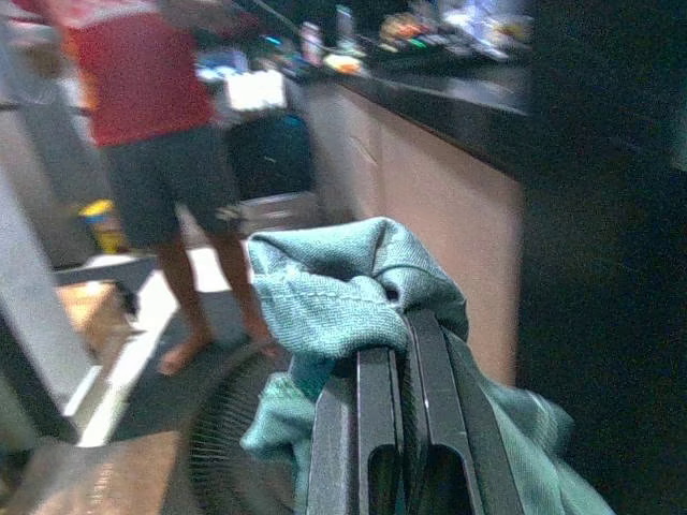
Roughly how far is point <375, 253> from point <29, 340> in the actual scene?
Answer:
123.3 cm
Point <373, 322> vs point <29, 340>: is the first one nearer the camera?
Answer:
yes
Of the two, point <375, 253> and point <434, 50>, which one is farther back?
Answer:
point <434, 50>
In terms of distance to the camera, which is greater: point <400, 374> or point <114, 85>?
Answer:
point <114, 85>
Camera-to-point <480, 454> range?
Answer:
6.6 cm
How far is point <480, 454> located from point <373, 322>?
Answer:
3.0 cm
